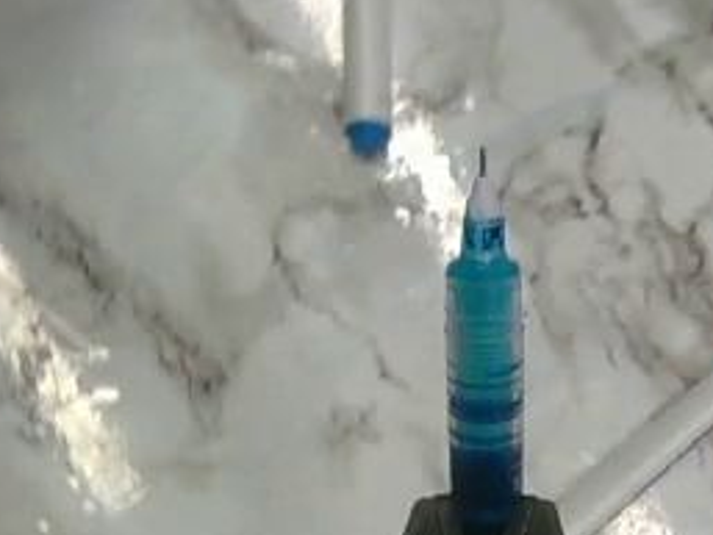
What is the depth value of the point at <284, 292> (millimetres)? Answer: 312 mm
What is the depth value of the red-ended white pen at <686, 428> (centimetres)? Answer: 29.3 cm
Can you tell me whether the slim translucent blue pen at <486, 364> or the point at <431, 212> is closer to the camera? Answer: the slim translucent blue pen at <486, 364>
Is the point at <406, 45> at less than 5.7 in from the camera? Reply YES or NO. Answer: NO
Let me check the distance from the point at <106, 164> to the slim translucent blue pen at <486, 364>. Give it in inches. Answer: 8.2 in
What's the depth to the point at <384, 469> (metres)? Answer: 0.302 m
